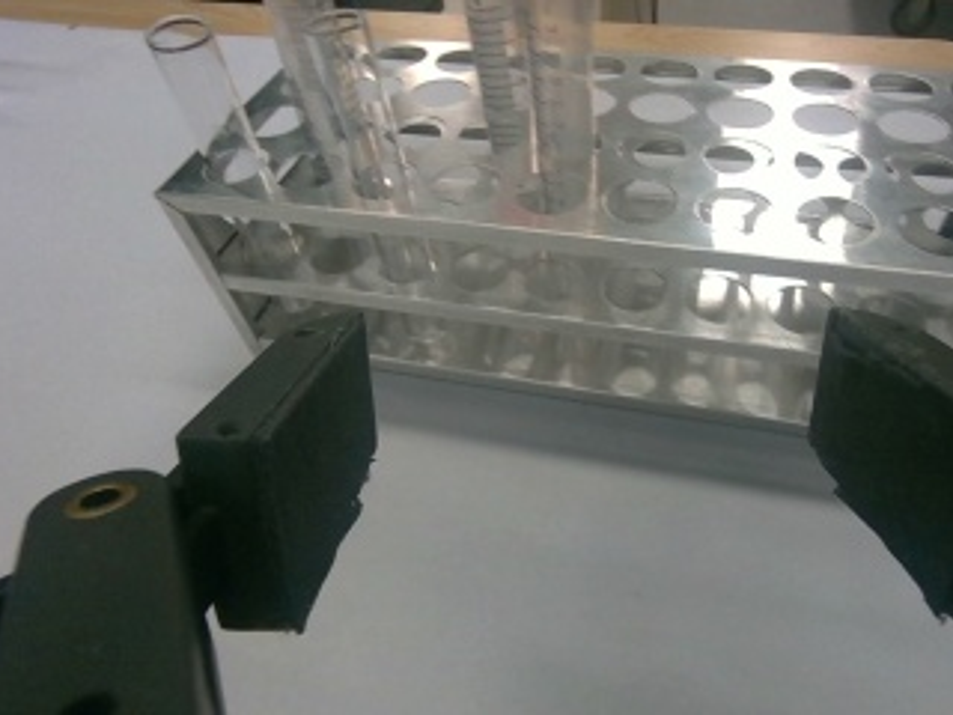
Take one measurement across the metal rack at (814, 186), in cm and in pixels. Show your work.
Actual size ≈ 11.3 cm
Edge pixels: (646, 403), (668, 58)
Size in pixels = √((668 − 646)² + (403 − 58)²) = 346 px
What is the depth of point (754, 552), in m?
0.18
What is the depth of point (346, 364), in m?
0.10
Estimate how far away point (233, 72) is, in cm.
38.7
